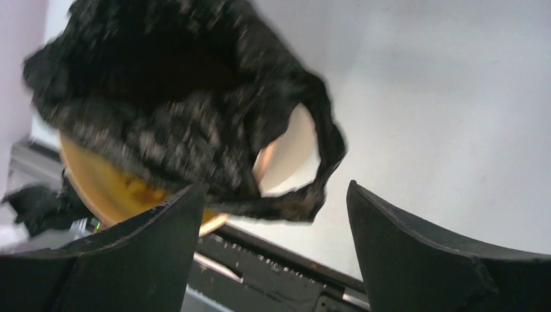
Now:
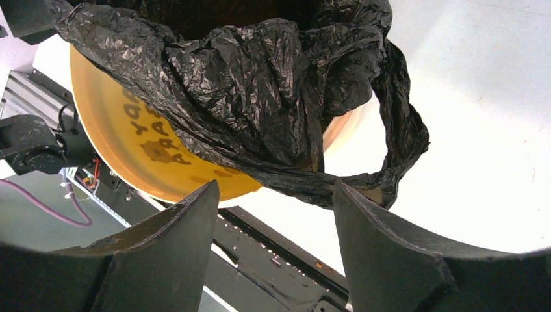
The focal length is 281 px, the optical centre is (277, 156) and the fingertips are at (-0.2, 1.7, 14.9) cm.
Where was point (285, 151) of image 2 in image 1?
[226, 186]
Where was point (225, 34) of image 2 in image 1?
[164, 109]
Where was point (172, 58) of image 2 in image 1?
[130, 134]
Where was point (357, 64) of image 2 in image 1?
[264, 111]
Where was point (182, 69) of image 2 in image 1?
[138, 140]
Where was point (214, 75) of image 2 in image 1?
[162, 140]
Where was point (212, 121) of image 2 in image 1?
[168, 174]
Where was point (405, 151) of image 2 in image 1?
[332, 159]
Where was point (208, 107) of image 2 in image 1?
[163, 165]
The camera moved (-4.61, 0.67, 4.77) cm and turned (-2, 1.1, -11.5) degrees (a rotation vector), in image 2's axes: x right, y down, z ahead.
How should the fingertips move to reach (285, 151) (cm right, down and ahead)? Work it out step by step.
In image 1: (226, 186)
Lens distortion: small
With the camera's turn undone = (226, 186) rotated by (2, -1.1, 11.5) degrees = (217, 165)
Disparity in x = 217 - 285 = -68 px
Pixels from centre = 217 - 277 = -60 px
Depth = (focal length * move right - pixels from centre * move ahead) / disparity = (281 * (-4.61) - (-60) * 4.77) / (-68) = (-1295.41 - (-286.2)) / (-68) = -1009.21 / (-68) = 14.8 cm
Right of the camera = (x - centre x) * depth / focal length = (285 - 277) * 14.8 / 281 = 0.4 cm
Down from the camera = (y - centre y) * depth / focal length = (151 - 156) * 14.8 / 281 = -0.3 cm
Offset = (right, down, depth) - fingertips = (0.4, -0.3, 14.8) - (-0.2, 1.7, 14.9) = (0.6, -2.0, -0.1) cm
Between the fingers? maybe
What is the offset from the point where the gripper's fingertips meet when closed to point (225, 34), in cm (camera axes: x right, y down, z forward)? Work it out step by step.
In image 1: (164, 109)
Lens distortion: small
With the camera's turn undone = (164, 109) rotated by (2, -1.1, 11.5) degrees = (170, 76)
Disparity in x = 170 - 225 = -55 px
Pixels from centre = 170 - 277 = -107 px
Depth = (focal length * move right - pixels from centre * move ahead) / disparity = (281 * (-4.61) - (-107) * 4.77) / (-55) = (-1295.41 - (-510.39)) / (-55) = -785.02 / (-55) = 14.3 cm
Right of the camera = (x - centre x) * depth / focal length = (225 - 277) * 14.3 / 281 = -2.6 cm
Down from the camera = (y - centre y) * depth / focal length = (34 - 156) * 14.3 / 281 = -6.2 cm
Offset = (right, down, depth) - fingertips = (-2.6, -6.2, 14.3) - (-0.2, 1.7, 14.9) = (-2.4, -7.9, -0.6) cm
Between the fingers? no
